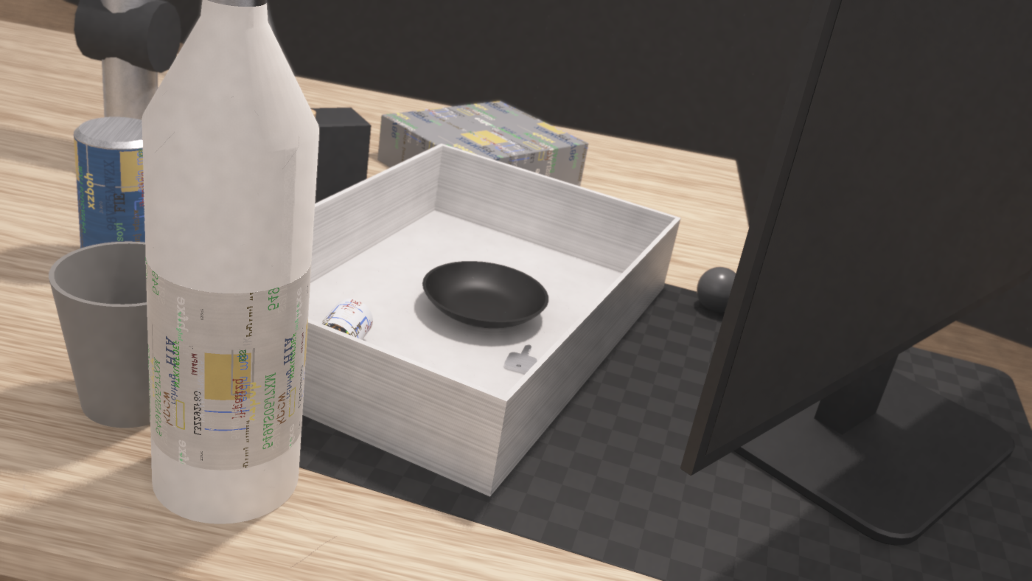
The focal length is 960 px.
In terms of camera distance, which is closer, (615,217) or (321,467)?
(321,467)

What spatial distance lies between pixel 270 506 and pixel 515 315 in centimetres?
31.1

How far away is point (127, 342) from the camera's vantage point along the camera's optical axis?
23.36 inches

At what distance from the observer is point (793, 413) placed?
24.27 inches

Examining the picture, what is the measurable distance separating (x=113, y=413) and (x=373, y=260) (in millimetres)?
317

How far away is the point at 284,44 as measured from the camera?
4.423 m

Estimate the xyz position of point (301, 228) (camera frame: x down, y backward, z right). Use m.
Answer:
(-0.033, -0.510, -0.114)

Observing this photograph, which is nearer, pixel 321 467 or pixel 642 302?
pixel 321 467

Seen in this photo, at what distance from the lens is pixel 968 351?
306.2 cm

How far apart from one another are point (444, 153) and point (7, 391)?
48.2 centimetres

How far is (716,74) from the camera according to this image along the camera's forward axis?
134.11 inches

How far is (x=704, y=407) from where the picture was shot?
20.78 inches

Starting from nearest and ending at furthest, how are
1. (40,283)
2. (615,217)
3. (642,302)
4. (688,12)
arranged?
1. (40,283)
2. (642,302)
3. (615,217)
4. (688,12)

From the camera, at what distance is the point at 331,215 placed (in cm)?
83.3

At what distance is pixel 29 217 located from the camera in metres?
0.875

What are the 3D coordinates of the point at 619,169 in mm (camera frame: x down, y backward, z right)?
(-154, -1232, 132)

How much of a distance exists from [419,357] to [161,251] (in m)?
0.291
